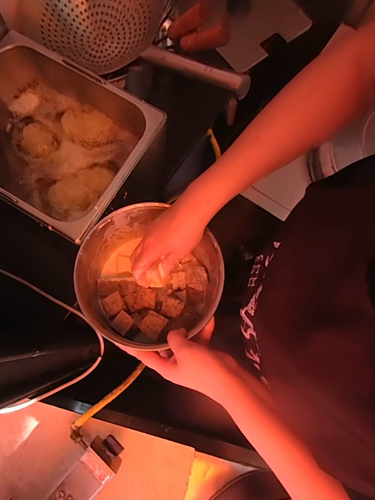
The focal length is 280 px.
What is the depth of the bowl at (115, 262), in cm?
45.6
